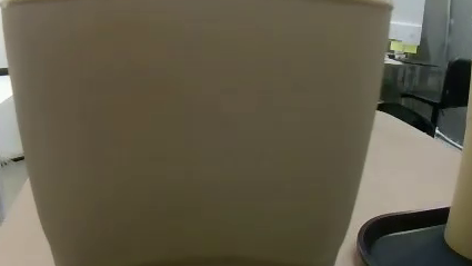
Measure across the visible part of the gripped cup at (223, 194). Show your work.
Real size ≈ 6.0 cm
Edges: (33, 194), (357, 194)
Size in the image = 357 - 33 = 324 px
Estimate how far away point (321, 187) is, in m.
0.066
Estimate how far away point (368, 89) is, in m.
0.062
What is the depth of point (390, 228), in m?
0.315
